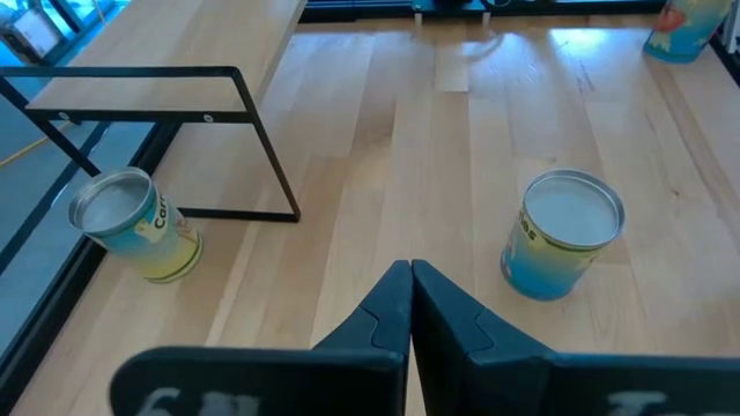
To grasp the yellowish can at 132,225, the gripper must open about 6.1 cm.
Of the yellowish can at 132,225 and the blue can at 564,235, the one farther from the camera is the yellowish can.
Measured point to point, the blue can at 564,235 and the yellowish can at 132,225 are 33.0 cm apart.
